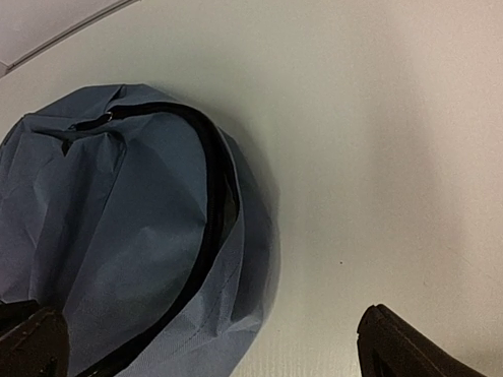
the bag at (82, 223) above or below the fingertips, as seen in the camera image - above
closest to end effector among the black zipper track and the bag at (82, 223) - the black zipper track
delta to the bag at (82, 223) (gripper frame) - 0.143 m left, then 0.133 m down, then 0.217 m forward
